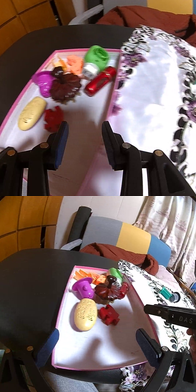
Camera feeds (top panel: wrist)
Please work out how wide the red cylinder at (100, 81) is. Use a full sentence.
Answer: For the red cylinder at (100, 81), the width is 2.4 cm.
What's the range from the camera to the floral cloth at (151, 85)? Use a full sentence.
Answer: By my estimate, the floral cloth at (151, 85) is 19.5 cm from the camera.
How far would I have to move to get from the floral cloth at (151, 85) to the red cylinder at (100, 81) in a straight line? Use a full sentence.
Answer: The floral cloth at (151, 85) and the red cylinder at (100, 81) sit about 10.5 cm from each other.
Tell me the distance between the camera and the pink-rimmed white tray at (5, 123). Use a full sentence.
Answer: The estimated depth of the pink-rimmed white tray at (5, 123) from the camera is 18.6 cm.
